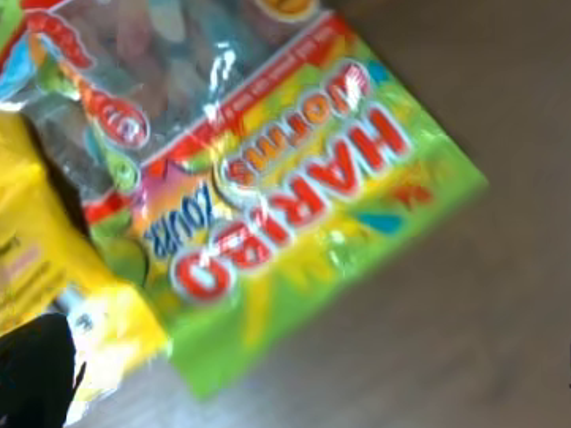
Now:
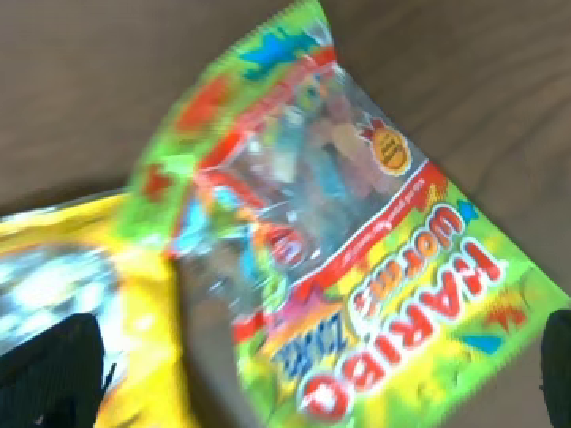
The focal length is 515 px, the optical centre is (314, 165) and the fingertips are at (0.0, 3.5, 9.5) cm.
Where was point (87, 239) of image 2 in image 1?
out of view
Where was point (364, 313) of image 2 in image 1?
[239, 183]
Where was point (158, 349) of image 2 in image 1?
[14, 171]
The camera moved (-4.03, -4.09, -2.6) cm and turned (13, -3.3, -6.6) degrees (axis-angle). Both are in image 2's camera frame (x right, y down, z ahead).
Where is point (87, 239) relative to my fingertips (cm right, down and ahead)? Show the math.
Match in image 1: out of view, so can't triangulate
Depth by eye ~ 21.5 cm
Right of the camera = (x - centre x) * depth / focal length = (87 - 314) * 21.5 / 515 = -9.5 cm
Down from the camera = (y - centre y) * depth / focal length = (239 - 165) * 21.5 / 515 = 3.1 cm
Offset = (right, down, depth) - fingertips = (-9.5, 3.1, 21.5) - (0.0, 3.5, 9.5) = (-9.5, -0.4, 12.0) cm
Is that point where the fingertips would close? no
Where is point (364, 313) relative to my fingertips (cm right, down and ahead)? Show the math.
Match in image 1: (239, 183)
Lens distortion: small
Corrected for the turn = (239, 183) rotated by (-13, 3.3, 6.6) degrees = (259, 295)
Shift in x = 259 - 364 = -105 px
Pixels from centre = 259 - 314 = -55 px
Depth = (focal length * move right - pixels from centre * move ahead) / shift = (515 * (-4.03) - (-55) * (-2.6)) / (-105) = (-2075.45 - 143) / (-105) = -2218.45 / (-105) = 21.1 cm
Right of the camera = (x - centre x) * depth / focal length = (364 - 314) * 21.1 / 515 = 2.0 cm
Down from the camera = (y - centre y) * depth / focal length = (313 - 165) * 21.1 / 515 = 6.1 cm
Offset = (right, down, depth) - fingertips = (2.0, 6.1, 21.1) - (0.0, 3.5, 9.5) = (2.0, 2.6, 11.6) cm
Is that point where the fingertips would close? no
